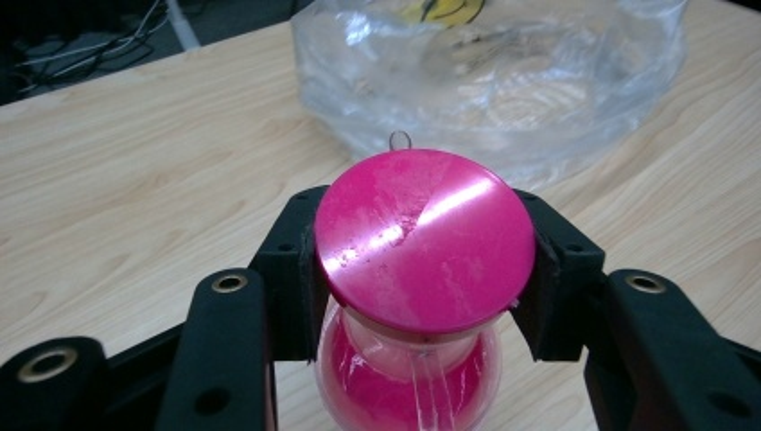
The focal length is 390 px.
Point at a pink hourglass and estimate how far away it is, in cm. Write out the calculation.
Position in the image: (424, 228)
Endpoints: (331, 289), (521, 289)
Apparent span = 521 − 331 = 190 px
Actual span ≈ 3.6 cm
Depth = focal length × actual span / apparent span = 390 × 3.6 / 190 = 7.4 cm
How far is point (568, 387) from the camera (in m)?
0.21
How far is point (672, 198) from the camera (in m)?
0.29
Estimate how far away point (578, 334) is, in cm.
8.1
